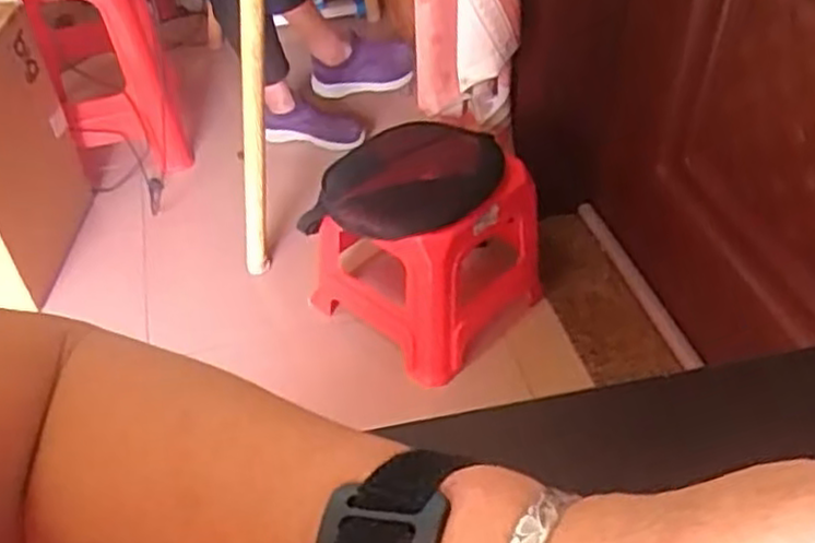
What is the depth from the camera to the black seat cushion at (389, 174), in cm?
124.3
